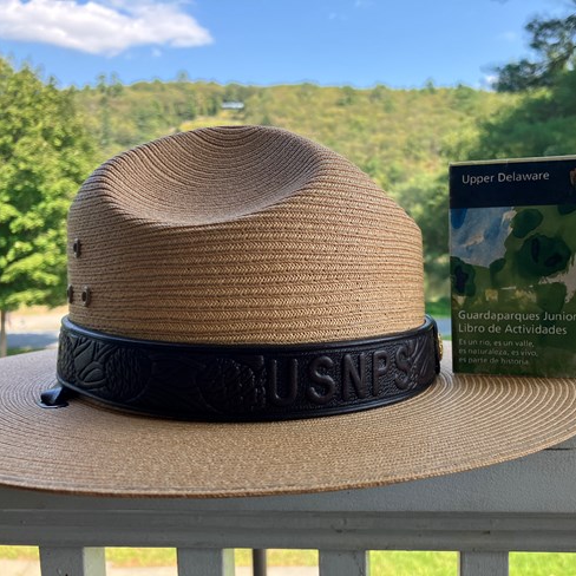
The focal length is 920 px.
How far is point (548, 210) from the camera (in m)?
0.517
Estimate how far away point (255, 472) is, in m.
0.415
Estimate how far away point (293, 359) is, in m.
0.460
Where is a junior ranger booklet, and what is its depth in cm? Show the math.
Location: (524, 266)
Edge pixels: (524, 159), (527, 374)
Apparent size = sqrt((527 - 524)**2 + (374 - 159)**2) = 215 px
True size ~ 12.3 cm
Depth = focal length * true size / apparent size = 920 * 12.3 / 215 = 52.6 cm
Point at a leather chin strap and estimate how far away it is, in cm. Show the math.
Location: (242, 377)
Edge pixels: (58, 377), (437, 373)
Apparent size = sqrt((437 - 58)**2 + (377 - 373)**2) = 379 px
True size ~ 19.2 cm
Depth = focal length * true size / apparent size = 920 * 19.2 / 379 = 46.6 cm
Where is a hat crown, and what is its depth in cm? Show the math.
Location: (242, 243)
Edge pixels: (69, 233), (419, 257)
Apparent size = sqrt((419 - 69)**2 + (257 - 233)**2) = 351 px
True size ~ 18.4 cm
Depth = focal length * true size / apparent size = 920 * 18.4 / 351 = 48.2 cm
